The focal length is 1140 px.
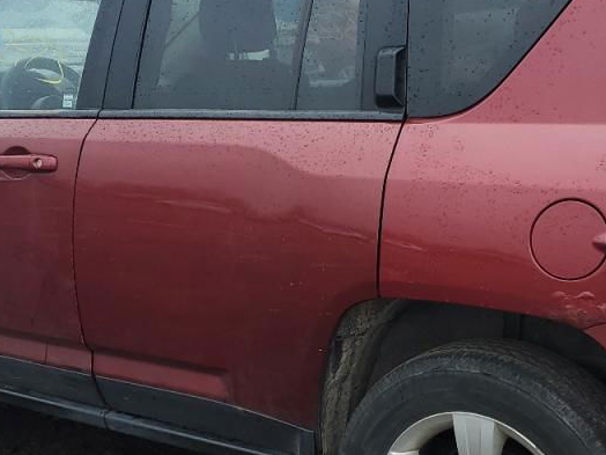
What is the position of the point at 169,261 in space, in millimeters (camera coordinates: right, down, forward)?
(-353, 90, 3042)

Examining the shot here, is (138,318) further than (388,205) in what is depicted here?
Yes

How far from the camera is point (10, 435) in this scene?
4.37 metres

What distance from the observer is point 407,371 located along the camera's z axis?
8.89 ft

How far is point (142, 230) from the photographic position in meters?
3.08

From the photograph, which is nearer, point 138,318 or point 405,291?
point 405,291

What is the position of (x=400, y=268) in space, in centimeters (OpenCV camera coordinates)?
(23, 9, 263)

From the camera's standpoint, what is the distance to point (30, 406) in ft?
11.8

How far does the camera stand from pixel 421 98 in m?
2.70

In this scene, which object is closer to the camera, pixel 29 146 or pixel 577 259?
pixel 577 259

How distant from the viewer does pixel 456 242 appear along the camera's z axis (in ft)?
8.32

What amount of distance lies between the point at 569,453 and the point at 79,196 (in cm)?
153

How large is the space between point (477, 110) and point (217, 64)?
799mm

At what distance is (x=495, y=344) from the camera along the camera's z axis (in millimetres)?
2654

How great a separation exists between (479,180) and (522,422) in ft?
1.80

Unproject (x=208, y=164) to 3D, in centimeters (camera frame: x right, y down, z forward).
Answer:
(-24, -16, 296)

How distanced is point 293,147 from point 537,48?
2.11 feet

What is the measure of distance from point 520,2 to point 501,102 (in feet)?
0.80

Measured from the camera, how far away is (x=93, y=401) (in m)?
3.40

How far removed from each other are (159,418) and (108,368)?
0.21 metres

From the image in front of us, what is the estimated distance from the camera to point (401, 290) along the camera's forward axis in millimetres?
2643
